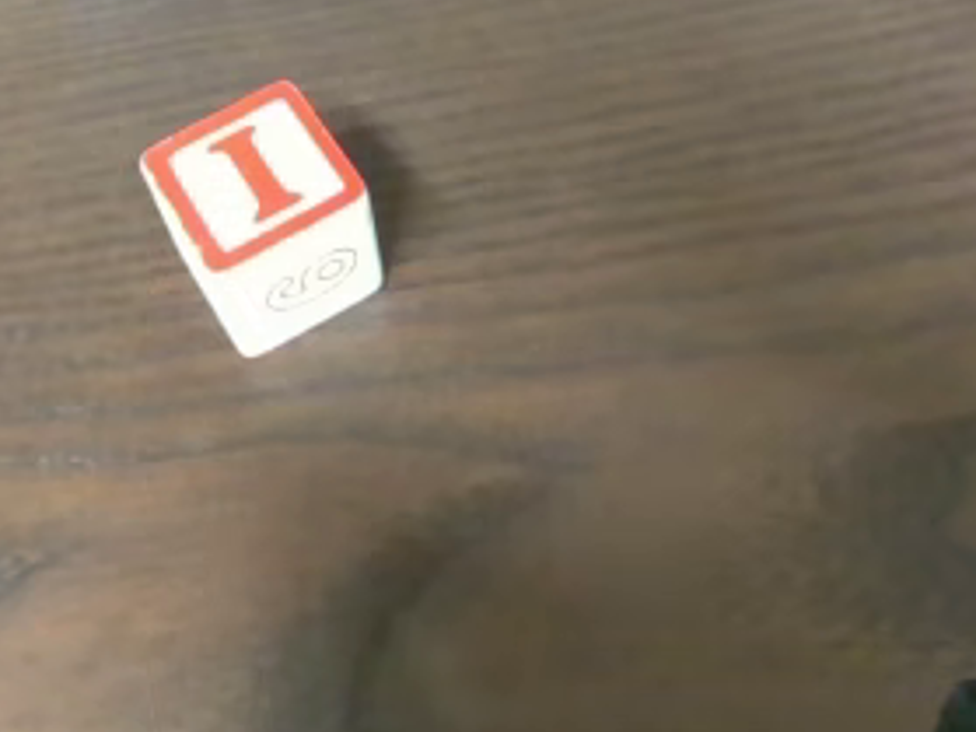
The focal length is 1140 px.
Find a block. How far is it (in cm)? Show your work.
Location: (250, 176)
Edge pixels: (218, 116), (325, 321)
Apparent size = √((325 - 218)² + (321 - 116)²) = 231 px
Actual size ≈ 4.0 cm
Depth = focal length · actual size / apparent size = 1140 · 4.0 / 231 = 19.7 cm
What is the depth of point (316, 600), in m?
0.186
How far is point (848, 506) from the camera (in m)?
0.184
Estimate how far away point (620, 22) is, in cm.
23.2
